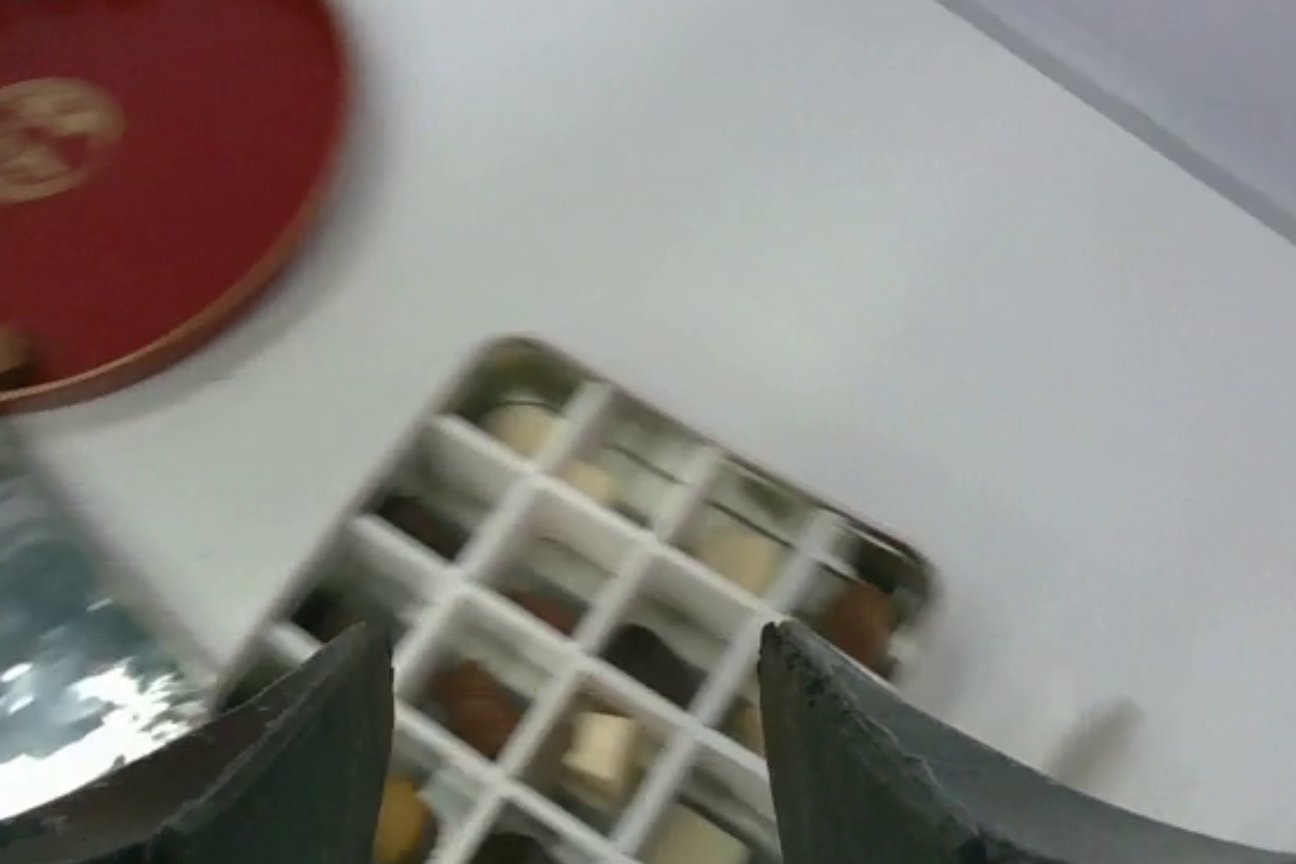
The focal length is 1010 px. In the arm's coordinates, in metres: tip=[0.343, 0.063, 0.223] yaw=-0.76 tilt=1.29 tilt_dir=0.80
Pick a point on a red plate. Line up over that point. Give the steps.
Red plate: pixel (113, 243)
Spot straight below the gripper: (558, 803)
Error right in the picture ≈ -0.196 m
Error up in the picture ≈ 0.241 m
Picture right, in the arm's axes = (cos(yaw), sin(yaw)) = (cos(-0.76), sin(-0.76)) = (0.725, -0.689)
Picture up, in the arm's axes = (-sin(yaw), cos(yaw)) = (0.689, 0.725)
Move = error right × picture right + error up × picture up = -0.196 × (0.725, -0.689) + 0.241 × (0.689, 0.725) = (0.024, 0.310) m
Target = tip + move = (0.343, 0.063) + (0.024, 0.310) = (0.367, 0.373) m
Length of the move = √(0.024² + 0.310²) = 0.311 m
Lined up already (within 0.02 m)? 0.311 ≥ 0.02, so no
